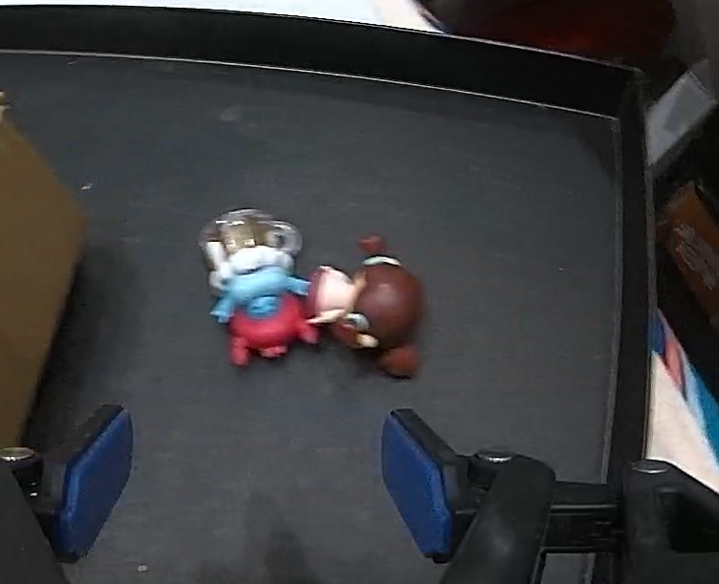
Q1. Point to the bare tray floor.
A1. (378, 135)

